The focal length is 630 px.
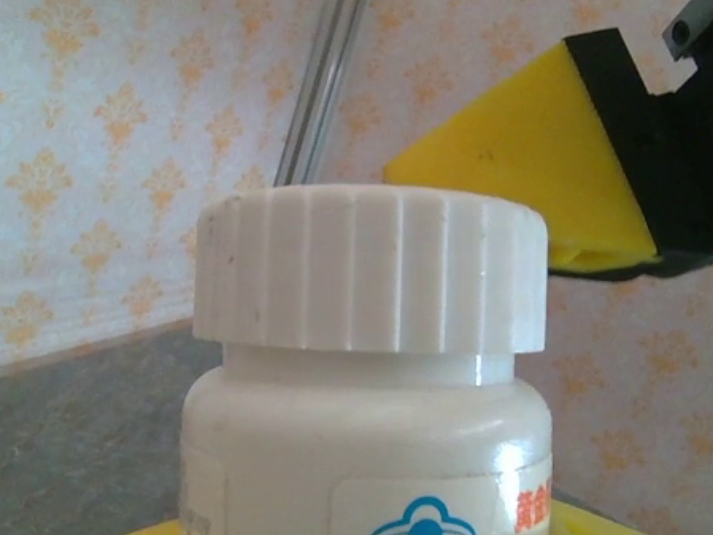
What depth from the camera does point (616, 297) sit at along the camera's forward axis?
2.183ft

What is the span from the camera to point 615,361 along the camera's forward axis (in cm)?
67.2

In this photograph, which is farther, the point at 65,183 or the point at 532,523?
the point at 65,183

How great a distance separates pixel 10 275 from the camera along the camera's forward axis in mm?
514

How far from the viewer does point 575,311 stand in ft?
2.250

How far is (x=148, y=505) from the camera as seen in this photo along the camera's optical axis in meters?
0.425

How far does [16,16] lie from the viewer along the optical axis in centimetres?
44.4

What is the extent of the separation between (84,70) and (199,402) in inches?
20.41

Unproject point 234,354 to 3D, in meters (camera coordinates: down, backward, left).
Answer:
(0.009, -0.062, 0.012)

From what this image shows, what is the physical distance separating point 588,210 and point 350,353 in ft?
0.338

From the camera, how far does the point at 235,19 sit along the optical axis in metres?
0.634

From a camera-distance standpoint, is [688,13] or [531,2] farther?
[531,2]

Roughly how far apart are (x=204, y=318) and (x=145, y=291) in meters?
0.641

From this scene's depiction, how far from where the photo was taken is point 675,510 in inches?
25.78

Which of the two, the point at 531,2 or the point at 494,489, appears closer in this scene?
the point at 494,489

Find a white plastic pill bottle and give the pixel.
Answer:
(362, 465)

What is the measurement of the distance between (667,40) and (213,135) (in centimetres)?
56.6

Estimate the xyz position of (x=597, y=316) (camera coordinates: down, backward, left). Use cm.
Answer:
(5.4, -67.6, -26.2)
